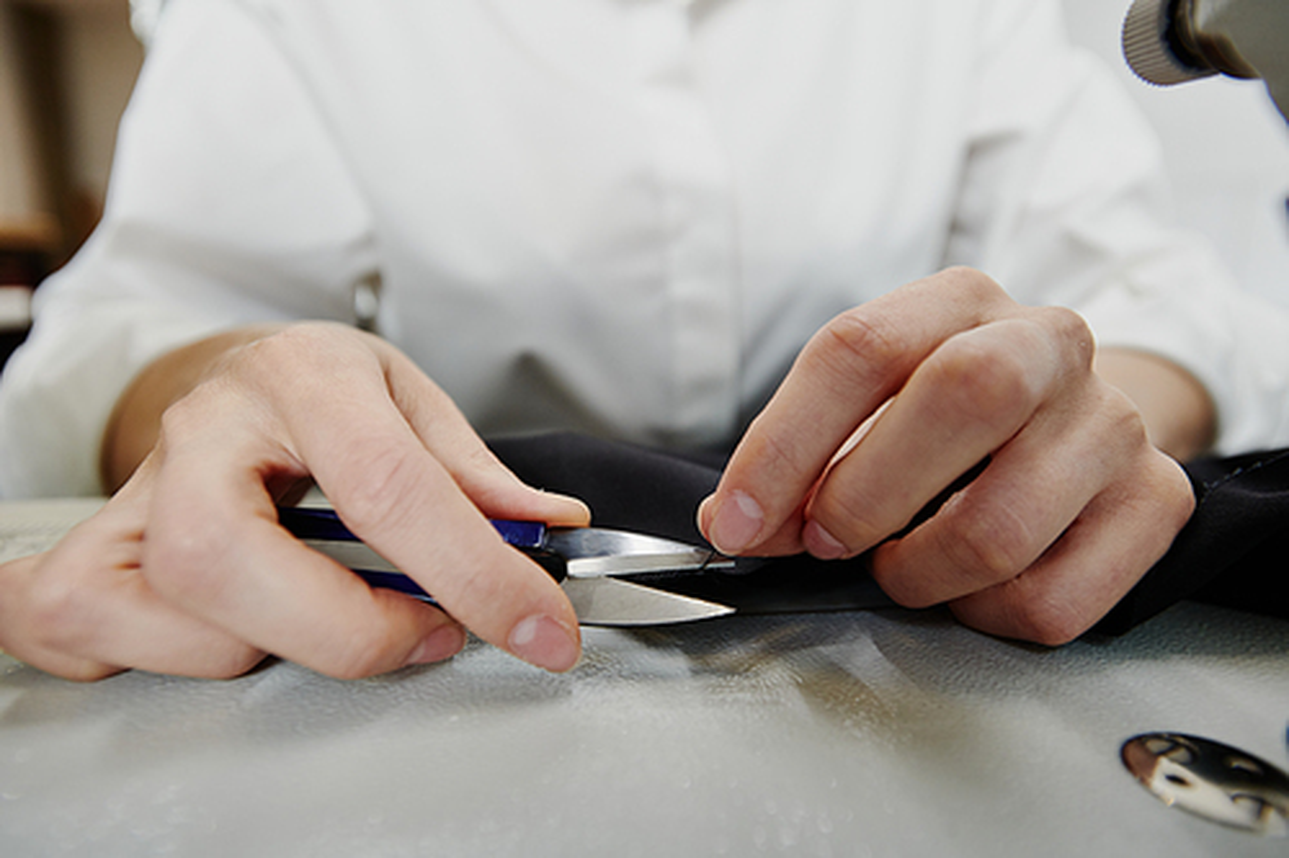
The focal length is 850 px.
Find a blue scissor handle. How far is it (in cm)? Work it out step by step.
Position in the image: (403, 583)
Edge pixels: (279, 521), (563, 557)
Span in the image = sqrt((563 - 279)**2 + (557 - 521)**2) = 286 px
Actual span ~ 5.7 cm
Depth = focal length * actual span / span in the image = 850 * 5.7 / 286 = 16.9 cm
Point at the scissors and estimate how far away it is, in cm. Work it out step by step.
Position in the image: (558, 560)
Edge pixels: (279, 519), (733, 611)
Span in the image = sqrt((733 - 279)**2 + (611 - 519)**2) = 463 px
Actual span ~ 9.4 cm
Depth = focal length * actual span / span in the image = 850 * 9.4 / 463 = 17.3 cm
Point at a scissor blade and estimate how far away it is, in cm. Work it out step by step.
Position in the image: (627, 552)
Edge pixels: (547, 544), (733, 562)
Span in the image = sqrt((733 - 547)**2 + (562 - 544)**2) = 187 px
Actual span ~ 3.8 cm
Depth = focal length * actual span / span in the image = 850 * 3.8 / 187 = 17.3 cm
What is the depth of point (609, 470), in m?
0.21
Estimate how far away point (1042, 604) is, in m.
0.17
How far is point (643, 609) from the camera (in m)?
0.17
